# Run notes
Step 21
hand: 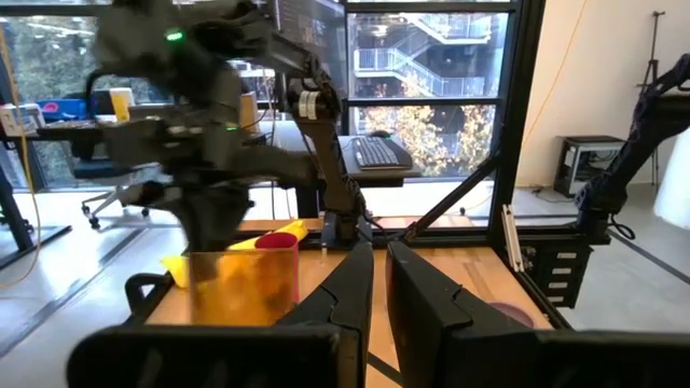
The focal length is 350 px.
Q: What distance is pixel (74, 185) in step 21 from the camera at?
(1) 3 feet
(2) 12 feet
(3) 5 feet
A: 2
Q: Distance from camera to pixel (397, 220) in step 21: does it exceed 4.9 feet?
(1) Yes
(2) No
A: 2
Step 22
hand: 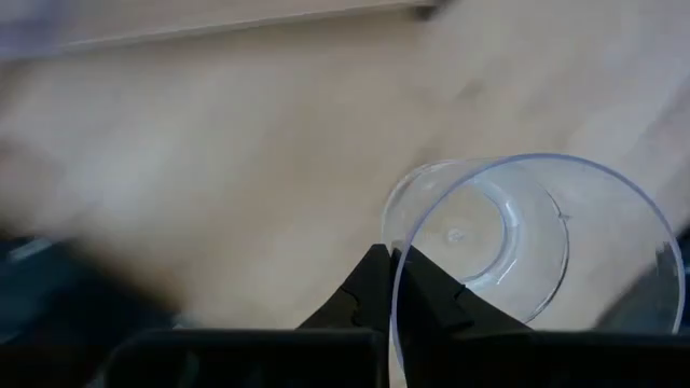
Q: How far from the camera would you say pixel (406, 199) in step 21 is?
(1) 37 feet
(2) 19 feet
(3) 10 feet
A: 3
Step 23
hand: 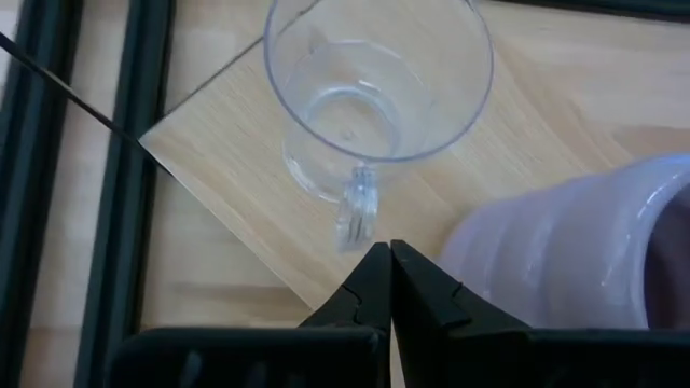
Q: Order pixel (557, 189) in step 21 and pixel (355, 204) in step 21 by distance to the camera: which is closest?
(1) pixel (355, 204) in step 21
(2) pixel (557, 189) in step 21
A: 1
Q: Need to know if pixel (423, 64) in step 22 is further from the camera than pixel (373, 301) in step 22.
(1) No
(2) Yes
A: 2
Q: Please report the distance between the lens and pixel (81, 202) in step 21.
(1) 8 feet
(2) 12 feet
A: 2
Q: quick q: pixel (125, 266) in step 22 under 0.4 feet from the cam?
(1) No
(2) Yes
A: 1
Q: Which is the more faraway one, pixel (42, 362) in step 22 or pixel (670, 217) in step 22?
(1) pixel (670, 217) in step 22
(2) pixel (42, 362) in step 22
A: 1
